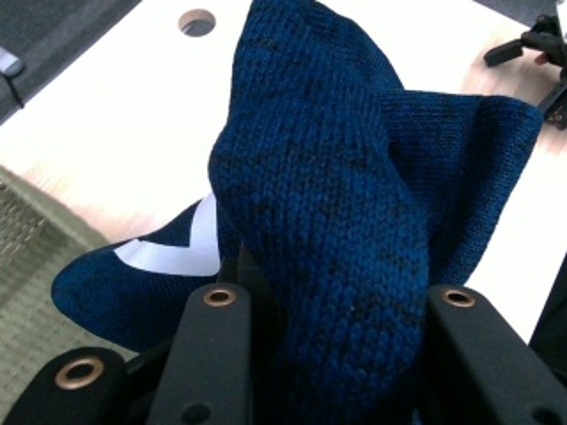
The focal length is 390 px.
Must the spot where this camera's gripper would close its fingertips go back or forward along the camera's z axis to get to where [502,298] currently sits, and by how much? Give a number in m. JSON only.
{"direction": "forward", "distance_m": 0.276}

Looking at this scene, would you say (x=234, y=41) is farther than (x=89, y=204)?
Yes

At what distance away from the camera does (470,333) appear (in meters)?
0.064

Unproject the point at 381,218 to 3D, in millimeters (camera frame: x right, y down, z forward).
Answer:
(20, 1, 77)

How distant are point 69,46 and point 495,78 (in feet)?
4.578

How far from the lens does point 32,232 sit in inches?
15.18

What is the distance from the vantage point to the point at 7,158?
0.429m

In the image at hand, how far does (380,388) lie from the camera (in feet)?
0.223

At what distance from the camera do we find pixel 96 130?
0.444 metres

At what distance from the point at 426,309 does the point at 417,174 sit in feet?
0.180

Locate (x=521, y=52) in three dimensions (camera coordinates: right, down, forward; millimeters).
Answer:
(286, -193, 459)

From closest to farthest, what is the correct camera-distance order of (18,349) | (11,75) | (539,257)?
1. (18,349)
2. (539,257)
3. (11,75)

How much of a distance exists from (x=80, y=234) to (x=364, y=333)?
26.9 centimetres

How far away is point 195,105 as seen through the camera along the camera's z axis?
1.503 ft

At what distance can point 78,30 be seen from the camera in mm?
1368

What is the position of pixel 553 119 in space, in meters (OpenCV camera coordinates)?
(0.286, -0.099, 0.405)

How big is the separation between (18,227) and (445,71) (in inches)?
20.24

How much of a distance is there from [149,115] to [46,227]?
0.546 feet

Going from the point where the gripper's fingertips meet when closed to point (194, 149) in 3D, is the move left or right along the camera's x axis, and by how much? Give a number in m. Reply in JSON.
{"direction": "left", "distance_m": 0.111}

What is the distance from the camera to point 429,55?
495 millimetres

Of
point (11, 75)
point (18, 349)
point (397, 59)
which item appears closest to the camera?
point (18, 349)

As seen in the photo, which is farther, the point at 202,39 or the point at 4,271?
the point at 202,39

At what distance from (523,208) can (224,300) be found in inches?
17.48

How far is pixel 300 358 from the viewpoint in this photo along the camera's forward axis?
71mm

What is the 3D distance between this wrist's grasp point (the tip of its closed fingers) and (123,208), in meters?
0.349

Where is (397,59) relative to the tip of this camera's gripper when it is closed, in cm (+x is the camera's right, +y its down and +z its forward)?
(13.7, -20.4, 37.7)

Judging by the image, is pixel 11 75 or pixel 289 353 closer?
pixel 289 353
